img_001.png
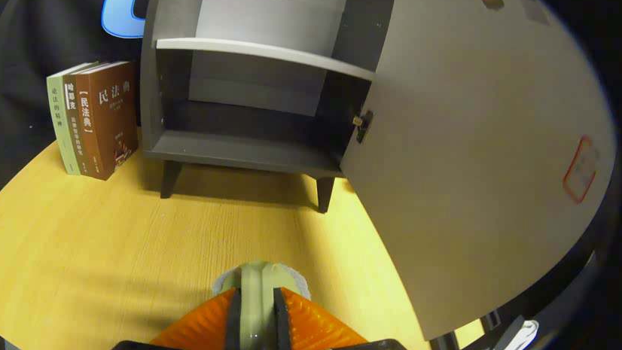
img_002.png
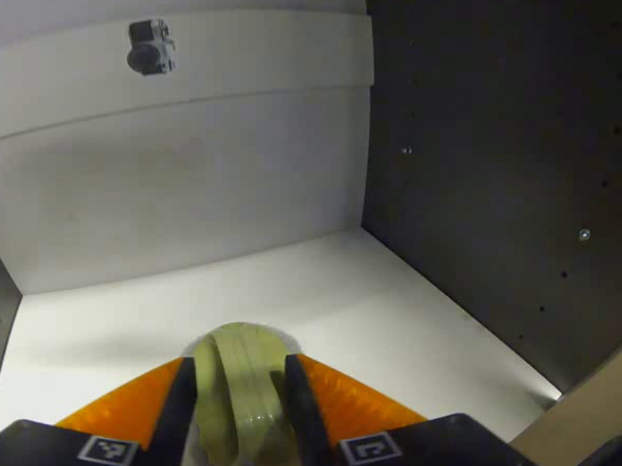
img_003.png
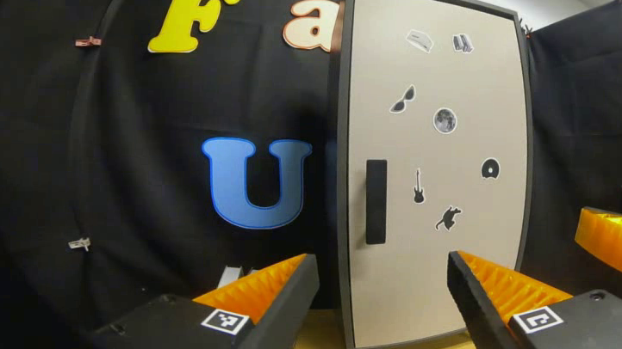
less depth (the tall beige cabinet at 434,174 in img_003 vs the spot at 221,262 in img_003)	the tall beige cabinet at 434,174 in img_003
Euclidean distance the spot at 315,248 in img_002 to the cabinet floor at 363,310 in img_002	10.1 centimetres
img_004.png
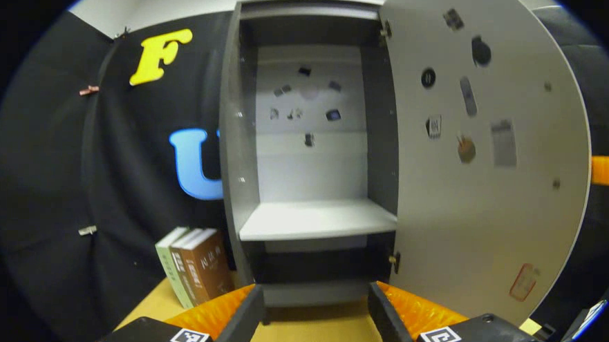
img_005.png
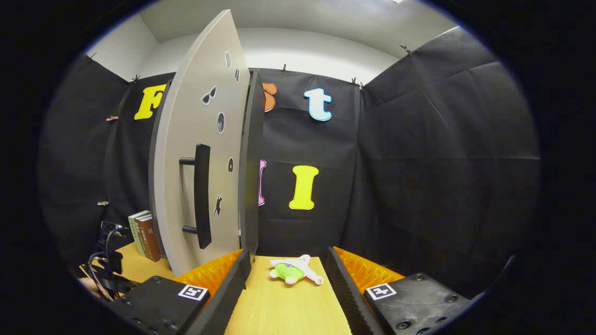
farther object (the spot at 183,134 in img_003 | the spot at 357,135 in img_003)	the spot at 183,134 in img_003
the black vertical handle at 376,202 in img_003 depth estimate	41.7 centimetres
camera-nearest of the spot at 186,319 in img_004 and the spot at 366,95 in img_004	the spot at 186,319 in img_004
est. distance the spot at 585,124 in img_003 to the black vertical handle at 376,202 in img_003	113.8 centimetres
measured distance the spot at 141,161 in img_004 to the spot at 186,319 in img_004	98.2 centimetres
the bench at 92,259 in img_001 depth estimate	23.1 centimetres
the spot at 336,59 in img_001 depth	54.3 centimetres
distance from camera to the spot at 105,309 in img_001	18.3 centimetres
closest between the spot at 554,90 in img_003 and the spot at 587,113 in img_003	the spot at 587,113 in img_003
